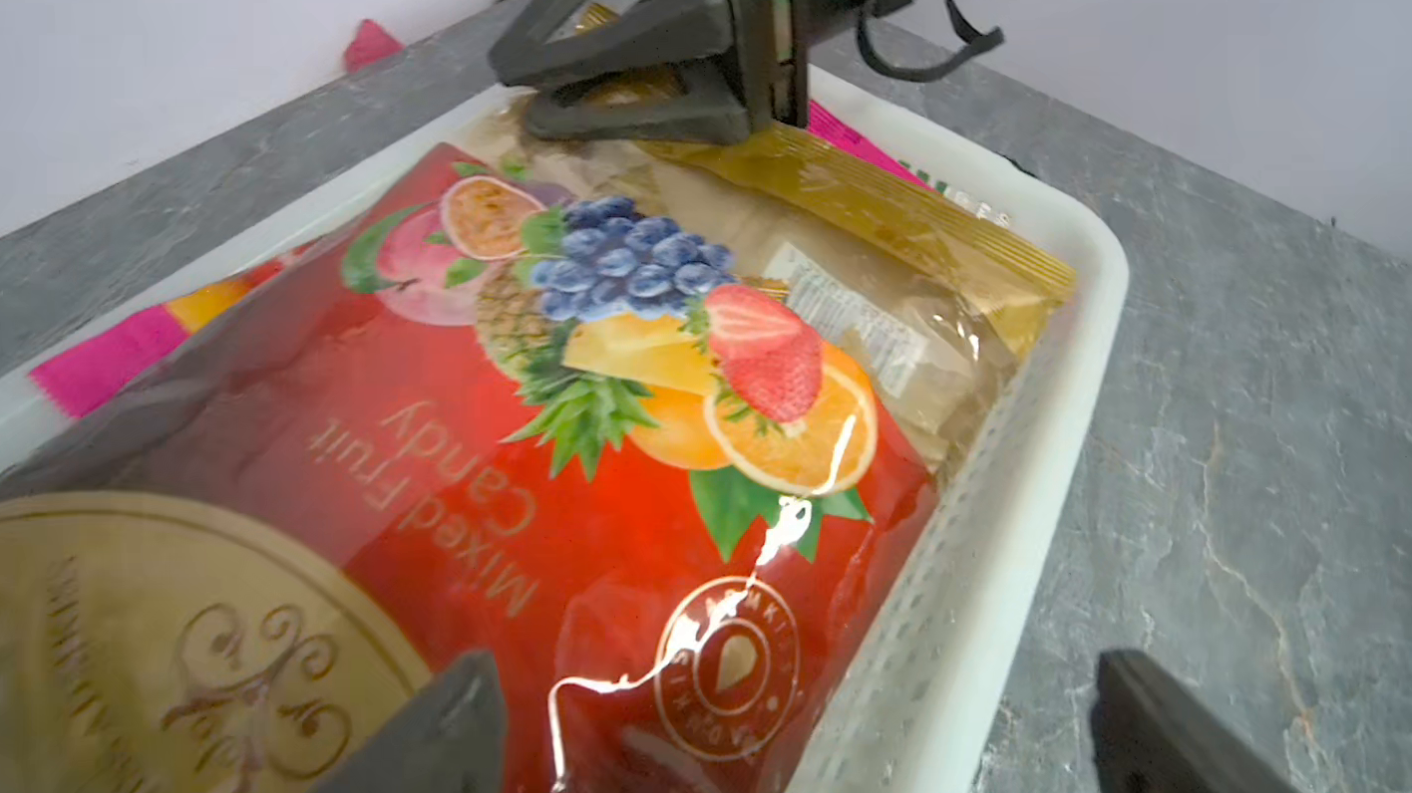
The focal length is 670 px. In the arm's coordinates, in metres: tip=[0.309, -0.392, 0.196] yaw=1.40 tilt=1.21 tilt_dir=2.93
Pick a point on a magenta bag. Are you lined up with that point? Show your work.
Magenta bag: at (103, 363)
Where the gripper would land, going straight down: (757, 784)
Error right in the picture ≈ -0.188 m
Error up in the picture ≈ 0.089 m
Picture right, in the arm's axes = (cos(yaw), sin(yaw)) = (cos(1.40), sin(1.40)) = (0.170, 0.985)
Picture up, in the arm's axes = (-sin(yaw), cos(yaw)) = (-0.985, 0.170)
Move = error right * picture right + error up * picture up = -0.188 * (0.170, 0.985) + 0.089 * (-0.985, 0.170) = (-0.120, -0.170) m
New position = tip + move = (0.309, -0.392) + (-0.120, -0.170) = (0.189, -0.562) m
Distance to move = sqrt((-0.120)^2 + (-0.170)^2) = 0.208 m
Lined up (within 0.02 m)? 0.208 >= 0.02, so no
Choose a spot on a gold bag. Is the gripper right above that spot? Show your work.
Gold bag: at (921, 214)
Where the gripper would land, going straight down: (757, 784)
Error right in the picture ≈ 0.052 m
Error up in the picture ≈ 0.155 m
Picture right, in the arm's axes = (cos(yaw), sin(yaw)) = (cos(1.40), sin(1.40)) = (0.170, 0.985)
Picture up, in the arm's axes = (-sin(yaw), cos(yaw)) = (-0.985, 0.170)
Move = error right * picture right + error up * picture up = 0.052 * (0.170, 0.985) + 0.155 * (-0.985, 0.170) = (-0.144, 0.078) m
New position = tip + move = (0.309, -0.392) + (-0.144, 0.078) = (0.165, -0.314) m
Distance to move = sqrt((-0.144)^2 + 0.078^2) = 0.164 m
Lined up (within 0.02 m)? 0.164 >= 0.02, so no
